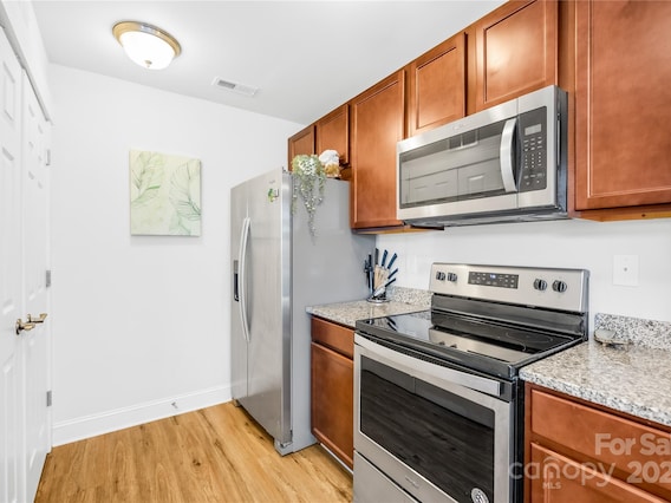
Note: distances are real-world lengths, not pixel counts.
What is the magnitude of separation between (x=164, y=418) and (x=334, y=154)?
2.32 meters

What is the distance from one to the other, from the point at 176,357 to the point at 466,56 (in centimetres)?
279

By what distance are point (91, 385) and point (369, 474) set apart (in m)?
1.99

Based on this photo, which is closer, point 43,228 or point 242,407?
point 43,228

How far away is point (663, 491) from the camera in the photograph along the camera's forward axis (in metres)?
0.90

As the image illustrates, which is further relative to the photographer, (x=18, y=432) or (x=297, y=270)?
(x=297, y=270)

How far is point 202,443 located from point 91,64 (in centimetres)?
258

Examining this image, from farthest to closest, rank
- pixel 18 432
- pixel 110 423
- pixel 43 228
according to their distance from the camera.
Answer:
pixel 110 423
pixel 43 228
pixel 18 432

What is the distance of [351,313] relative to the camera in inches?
83.5

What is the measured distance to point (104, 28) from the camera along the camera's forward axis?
6.52 feet

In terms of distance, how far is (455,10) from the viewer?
180 centimetres

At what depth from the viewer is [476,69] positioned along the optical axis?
1684 mm

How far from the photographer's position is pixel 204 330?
2.95 meters

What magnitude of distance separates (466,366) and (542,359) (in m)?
0.26

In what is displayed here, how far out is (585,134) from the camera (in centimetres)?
131

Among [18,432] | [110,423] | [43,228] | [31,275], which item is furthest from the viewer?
[110,423]

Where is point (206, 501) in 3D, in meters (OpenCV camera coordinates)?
(-0.66, 1.28, 1.86)

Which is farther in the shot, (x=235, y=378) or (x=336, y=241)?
(x=235, y=378)

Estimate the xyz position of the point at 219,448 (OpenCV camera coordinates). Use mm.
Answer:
(-749, 1268, 2343)

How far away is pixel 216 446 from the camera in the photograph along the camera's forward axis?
7.73 ft

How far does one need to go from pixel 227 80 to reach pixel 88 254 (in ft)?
5.05

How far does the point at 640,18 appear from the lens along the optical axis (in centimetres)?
118

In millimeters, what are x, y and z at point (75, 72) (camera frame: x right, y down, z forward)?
(-1730, -1188, 2426)
